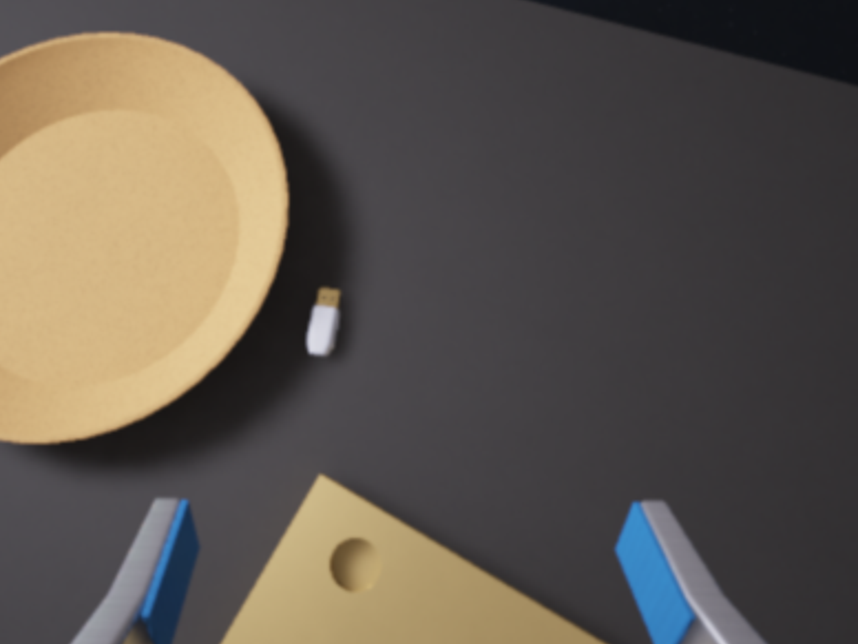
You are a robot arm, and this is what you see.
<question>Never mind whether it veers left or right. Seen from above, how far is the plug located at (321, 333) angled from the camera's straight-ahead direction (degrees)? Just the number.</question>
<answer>7</answer>
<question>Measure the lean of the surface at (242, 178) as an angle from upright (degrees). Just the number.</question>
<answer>55</answer>
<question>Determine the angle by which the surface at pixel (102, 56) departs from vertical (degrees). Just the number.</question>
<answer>49</answer>
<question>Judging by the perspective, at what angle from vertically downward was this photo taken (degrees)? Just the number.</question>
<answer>18</answer>
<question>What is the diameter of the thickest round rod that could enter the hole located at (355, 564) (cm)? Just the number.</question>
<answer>3</answer>
